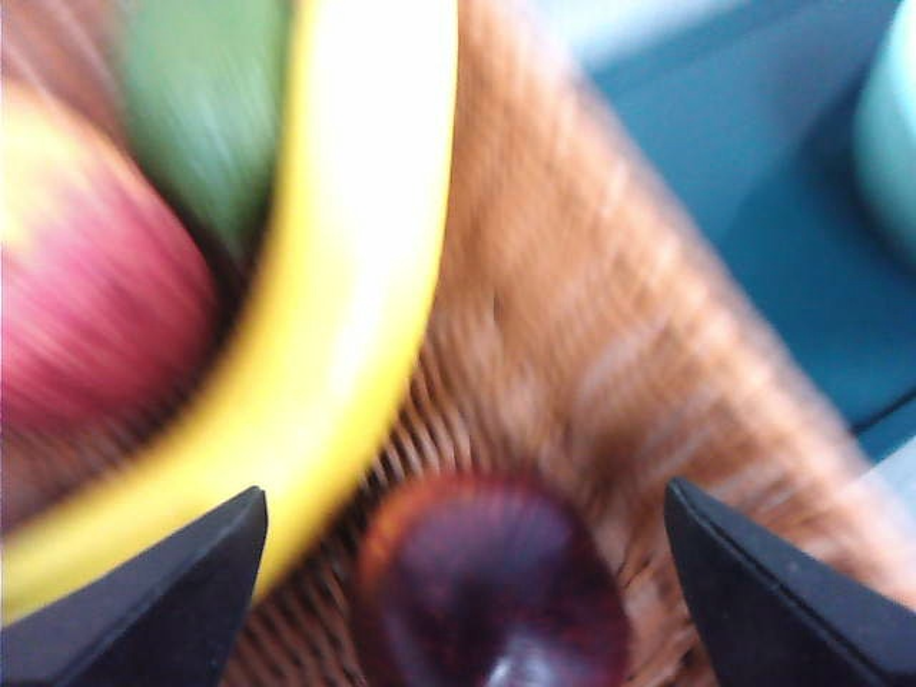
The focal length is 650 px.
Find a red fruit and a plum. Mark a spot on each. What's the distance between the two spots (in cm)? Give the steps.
Red fruit: at (93, 302), depth ≈ 14.3 cm
Plum: at (494, 587), depth ≈ 12.5 cm
Difference in the image plane ≈ 10.3 cm
Depth difference = 14.3 − 12.5 = 1.8 cm
Total distance = √(difference in the image plane² + depth difference²) = √(10.3² + 1.8²) = 10.5 cm
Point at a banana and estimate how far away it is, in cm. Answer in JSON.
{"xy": [338, 286], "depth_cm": 15.2}
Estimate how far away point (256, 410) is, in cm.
15.5
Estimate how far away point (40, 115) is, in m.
0.151
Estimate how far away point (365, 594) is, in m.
0.133
